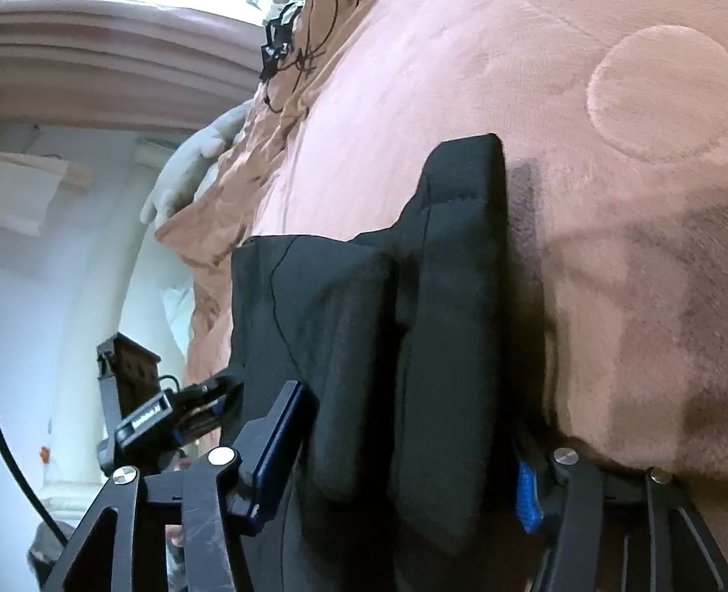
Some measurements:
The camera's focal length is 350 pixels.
Going by depth from the camera, is the surface at (563,537) the nearer one relative to the surface at (194,161)? Write 1 for yes and 0 for no.
1
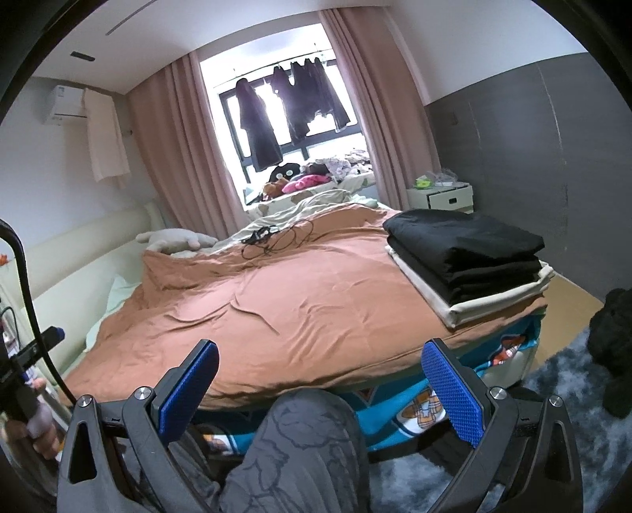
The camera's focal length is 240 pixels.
Going by depth from the camera, is the surface at (442,204) the nearer one relative to the surface at (450,309)? Write 1 for yes and 0 for no.
0
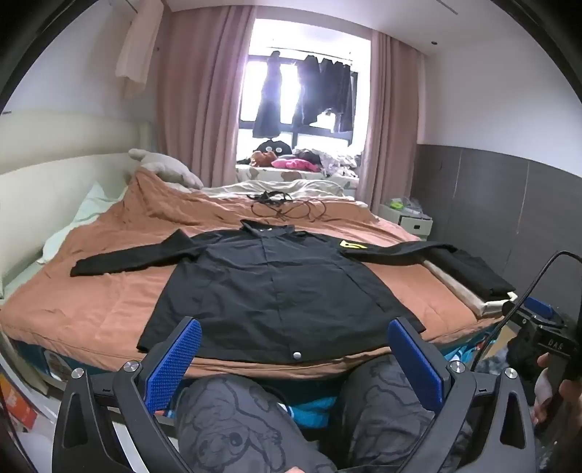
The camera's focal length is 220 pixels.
Going by depth from the camera, is the surface at (342,118) the nearer one relative to the surface at (449,146)? Write 1 for yes and 0 for no.
0
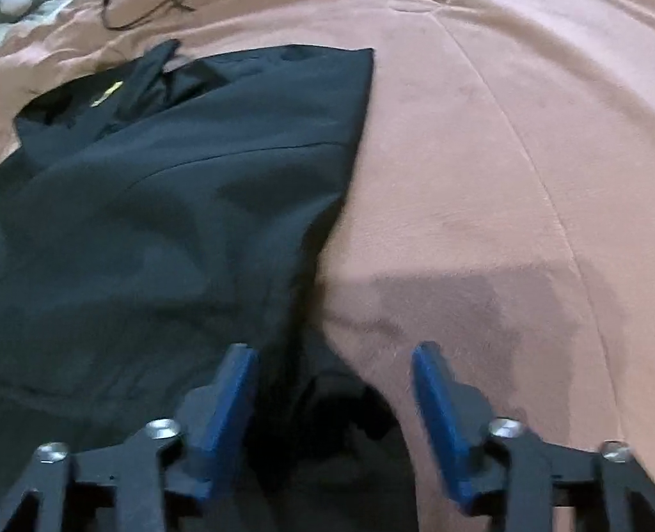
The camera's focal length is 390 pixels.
Going by depth from the camera, is the surface at (309,518) the nearer one relative to the surface at (620,34)? Write 1 for yes and 0 for no.
1
